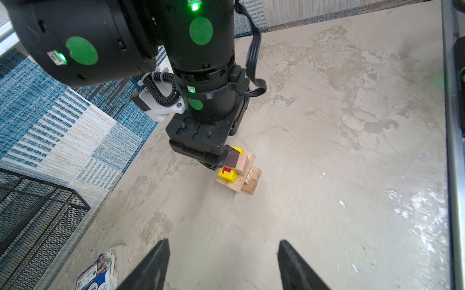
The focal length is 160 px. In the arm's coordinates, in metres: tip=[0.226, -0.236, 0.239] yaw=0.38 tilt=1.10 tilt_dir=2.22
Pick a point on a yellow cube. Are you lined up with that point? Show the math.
Yellow cube: at (226, 173)
Spot straight below the gripper: (284, 244)
Offset right in the picture ≈ -0.069 m
Offset up in the picture ≈ 0.102 m
Picture right, in the arm's axes = (cos(yaw), sin(yaw)) = (cos(0.38), sin(0.38)) = (0.929, 0.371)
Picture up, in the arm's axes = (-sin(yaw), cos(yaw)) = (-0.371, 0.929)
Move = offset right · picture right + offset up · picture up = -0.069 · (0.929, 0.371) + 0.102 · (-0.371, 0.929) = (-0.102, 0.069) m
Target = tip + move = (0.226, -0.236) + (-0.102, 0.069) = (0.124, -0.167) m
Length of the move = √((-0.102)² + 0.069²) = 0.123 m
Lined up (within 0.02 m)? 0.123 ≥ 0.02, so no
